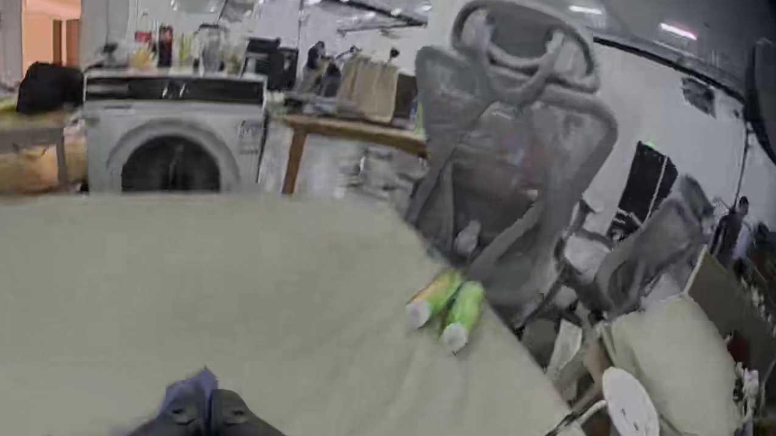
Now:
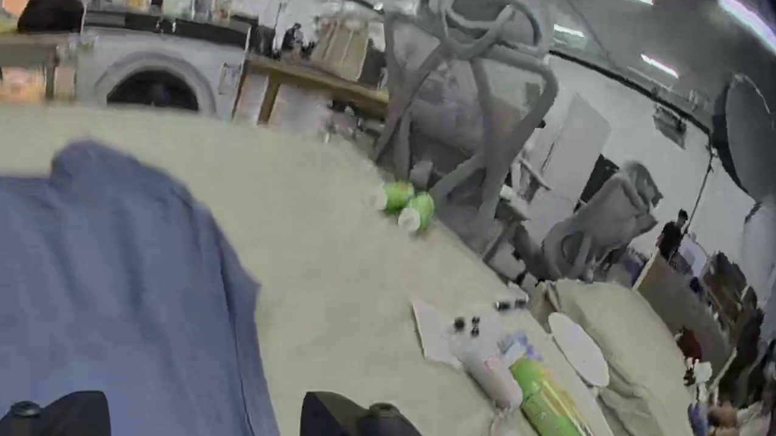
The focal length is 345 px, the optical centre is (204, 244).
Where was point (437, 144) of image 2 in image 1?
[485, 200]
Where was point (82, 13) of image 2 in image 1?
[83, 85]
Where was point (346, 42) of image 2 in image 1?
[373, 79]
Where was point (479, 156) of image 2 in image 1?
[532, 214]
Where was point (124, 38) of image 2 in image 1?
[131, 108]
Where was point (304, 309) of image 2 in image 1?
out of view
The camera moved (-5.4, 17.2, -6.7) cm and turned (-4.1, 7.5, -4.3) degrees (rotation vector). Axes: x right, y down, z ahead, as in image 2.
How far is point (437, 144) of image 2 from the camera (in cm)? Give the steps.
In image 1: (485, 200)
Lens distortion: too large to triangulate
Depth ≈ 78.6 cm
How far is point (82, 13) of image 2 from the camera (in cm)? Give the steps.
In image 1: (83, 85)
Lens distortion: too large to triangulate
Depth ≈ 96.3 cm
